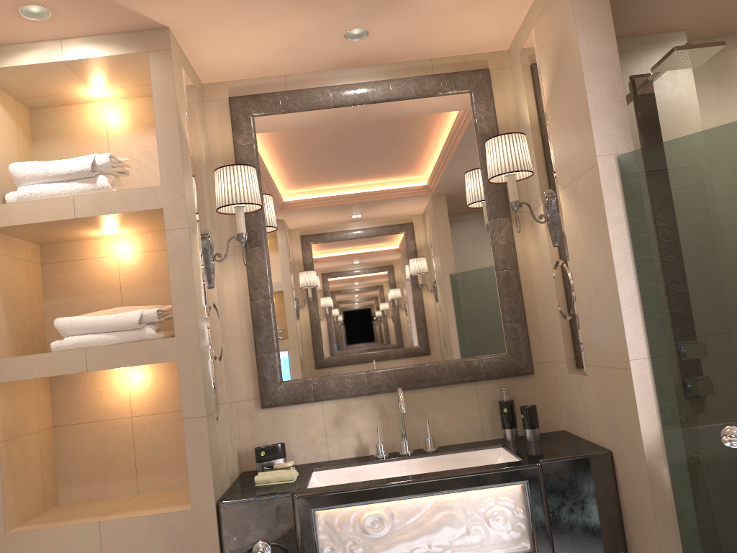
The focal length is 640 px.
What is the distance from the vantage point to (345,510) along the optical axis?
2082 millimetres

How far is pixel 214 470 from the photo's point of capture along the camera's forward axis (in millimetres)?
2144

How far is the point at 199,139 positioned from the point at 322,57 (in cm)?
61

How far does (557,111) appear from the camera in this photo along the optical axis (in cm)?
228

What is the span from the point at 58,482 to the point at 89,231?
97 cm

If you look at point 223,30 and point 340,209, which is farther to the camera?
point 340,209

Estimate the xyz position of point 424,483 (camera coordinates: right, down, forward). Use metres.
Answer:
(0.18, 0.67, 2.07)

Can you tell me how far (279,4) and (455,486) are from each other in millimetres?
1722

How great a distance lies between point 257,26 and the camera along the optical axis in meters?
2.32

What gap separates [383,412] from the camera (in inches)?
103

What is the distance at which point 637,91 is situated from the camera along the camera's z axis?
9.06 feet

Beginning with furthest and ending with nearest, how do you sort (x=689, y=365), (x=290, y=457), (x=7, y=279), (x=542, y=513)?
(x=689, y=365), (x=290, y=457), (x=7, y=279), (x=542, y=513)

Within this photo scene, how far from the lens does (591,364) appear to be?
2.24m

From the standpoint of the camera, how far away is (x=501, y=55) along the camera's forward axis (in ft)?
9.15

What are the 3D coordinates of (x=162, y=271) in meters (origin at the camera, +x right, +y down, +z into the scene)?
(-0.82, -0.02, 2.54)

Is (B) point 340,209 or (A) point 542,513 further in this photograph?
(B) point 340,209

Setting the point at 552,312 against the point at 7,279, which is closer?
the point at 7,279

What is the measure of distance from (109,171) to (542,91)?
1.61 metres

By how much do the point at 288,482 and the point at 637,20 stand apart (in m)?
2.31

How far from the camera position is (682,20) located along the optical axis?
2711 millimetres

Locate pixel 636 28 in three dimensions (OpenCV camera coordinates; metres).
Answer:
(1.15, -1.06, 2.73)

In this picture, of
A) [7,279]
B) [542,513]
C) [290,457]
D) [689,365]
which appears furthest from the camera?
[689,365]

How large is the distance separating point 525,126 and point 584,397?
1128 millimetres
